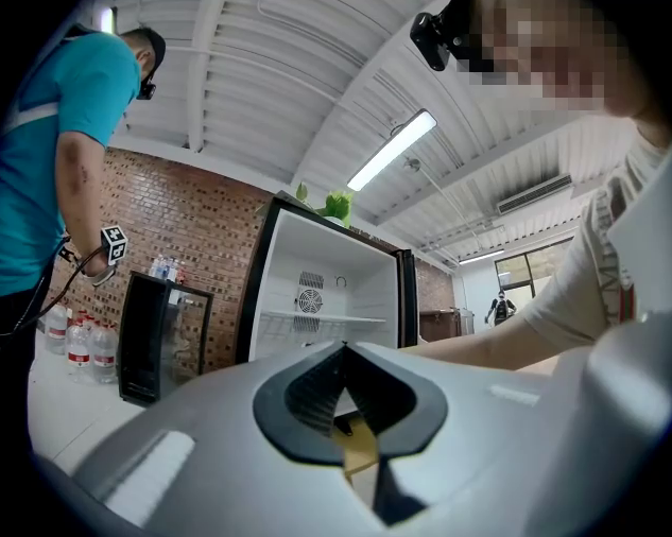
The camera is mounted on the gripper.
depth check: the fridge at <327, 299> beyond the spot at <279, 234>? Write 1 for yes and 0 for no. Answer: 1
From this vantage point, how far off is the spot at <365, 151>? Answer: Approx. 177 cm.
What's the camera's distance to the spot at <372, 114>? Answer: Approx. 129 cm.
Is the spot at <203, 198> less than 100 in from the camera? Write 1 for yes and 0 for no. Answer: 1
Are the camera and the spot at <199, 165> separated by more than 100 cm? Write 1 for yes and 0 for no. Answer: 1
